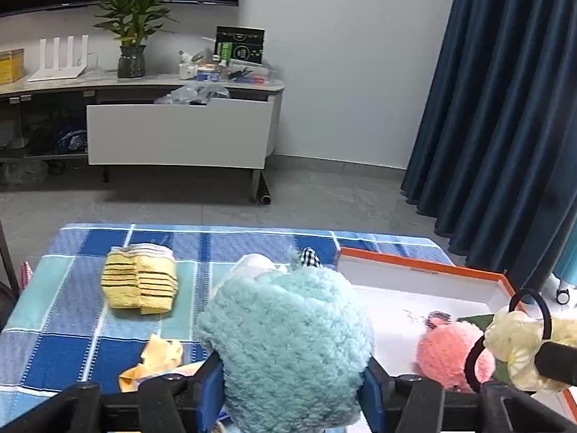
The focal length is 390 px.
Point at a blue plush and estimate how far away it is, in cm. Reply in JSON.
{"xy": [291, 339], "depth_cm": 12.1}
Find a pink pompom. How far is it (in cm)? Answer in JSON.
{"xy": [443, 348], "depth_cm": 33.0}
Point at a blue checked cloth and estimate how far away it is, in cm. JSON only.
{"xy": [61, 337], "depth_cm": 33.3}
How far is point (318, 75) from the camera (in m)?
1.548
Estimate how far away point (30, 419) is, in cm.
7.0
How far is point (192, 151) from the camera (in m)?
1.207
